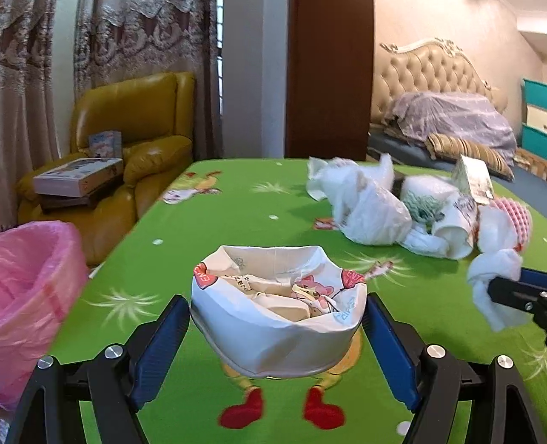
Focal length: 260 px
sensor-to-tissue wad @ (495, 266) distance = 13.1 cm
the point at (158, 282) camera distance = 22.2 cm
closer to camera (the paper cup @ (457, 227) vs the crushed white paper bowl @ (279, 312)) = the crushed white paper bowl
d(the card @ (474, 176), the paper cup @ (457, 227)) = 16.2 cm
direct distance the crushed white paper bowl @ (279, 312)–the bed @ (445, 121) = 189.9 cm
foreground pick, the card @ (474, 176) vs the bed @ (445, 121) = the card
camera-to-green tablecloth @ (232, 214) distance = 33.7 cm
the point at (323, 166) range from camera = 40.8 cm
